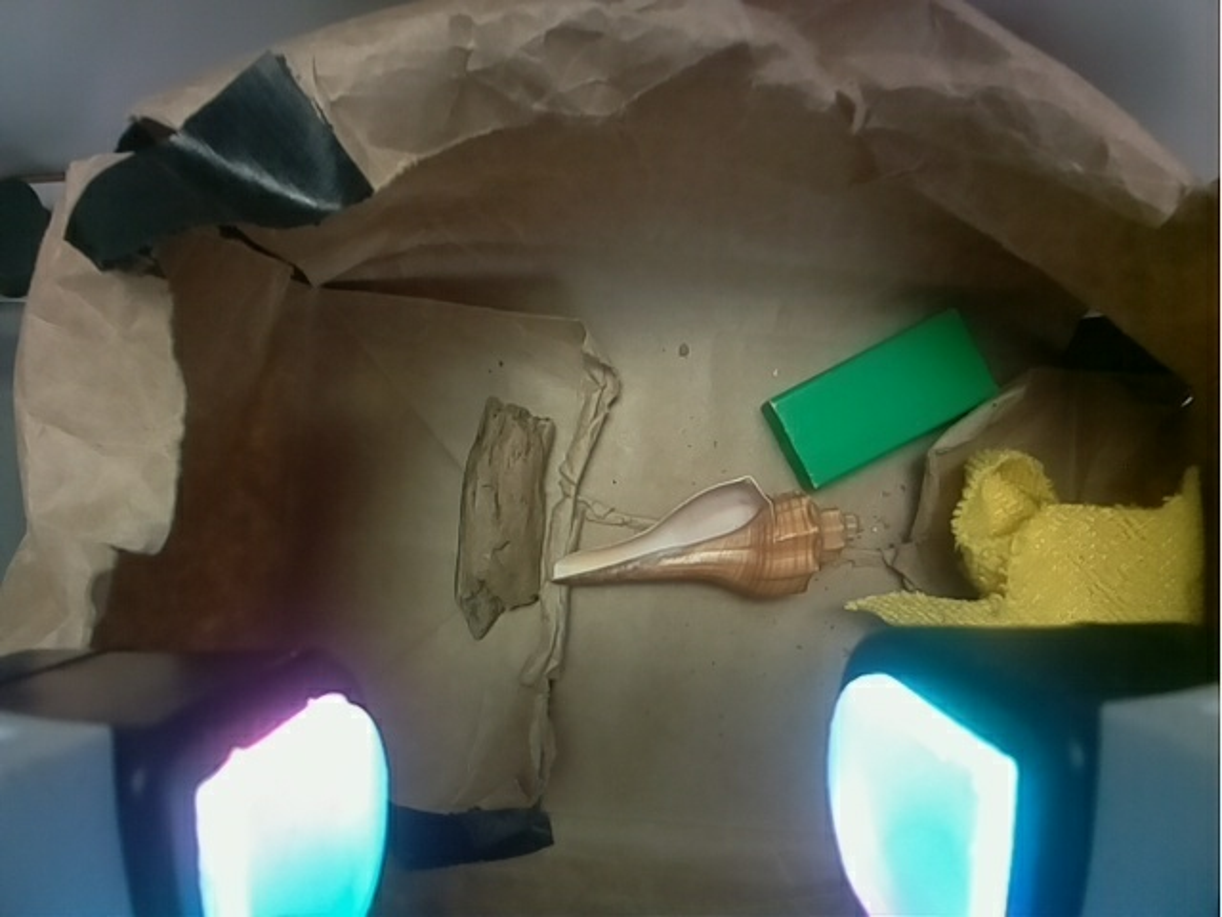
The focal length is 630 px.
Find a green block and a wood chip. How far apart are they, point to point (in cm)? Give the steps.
Green block: at (879, 396), depth ≈ 17.8 cm
Wood chip: at (501, 512), depth ≈ 17.8 cm
Offset across the image ≈ 11.3 cm
Depth offset = 17.8 − 17.8 = 0.0 cm
Total distance = √(offset across the image² + depth offset²) = √(11.3² + 0.0²) = 11.3 cm
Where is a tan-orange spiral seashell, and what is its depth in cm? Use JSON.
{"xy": [709, 543], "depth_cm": 17.2}
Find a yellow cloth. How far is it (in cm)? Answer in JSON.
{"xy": [1053, 551], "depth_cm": 14.5}
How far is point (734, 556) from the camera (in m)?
0.169
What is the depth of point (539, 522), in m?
0.183
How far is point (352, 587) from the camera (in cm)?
18.9
